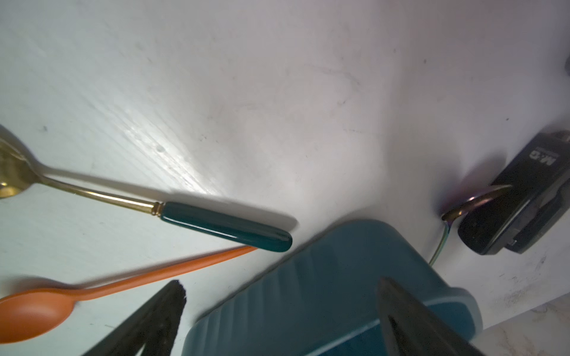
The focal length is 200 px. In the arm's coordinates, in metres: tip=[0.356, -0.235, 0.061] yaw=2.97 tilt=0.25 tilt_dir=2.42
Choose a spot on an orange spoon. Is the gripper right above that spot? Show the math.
Orange spoon: at (46, 302)
Going straight down, the gripper lands at: (267, 212)
Error right in the image ≈ -0.154 m
Error up in the image ≈ -0.048 m
Image right, in the arm's axes = (cos(yaw), sin(yaw)) = (cos(2.97), sin(2.97)) = (-0.985, 0.171)
Image up, in the arm's axes = (-sin(yaw), cos(yaw)) = (-0.171, -0.985)
Move = error right × image right + error up × image up = -0.154 × (-0.985, 0.171) + (-0.048) × (-0.171, -0.985) = (0.160, 0.021) m
New position = tip + move = (0.356, -0.235) + (0.160, 0.021) = (0.516, -0.214) m
Distance to move = √(0.160² + 0.021²) = 0.161 m
Lined up (within 0.02 m)? 0.161 ≥ 0.02, so no
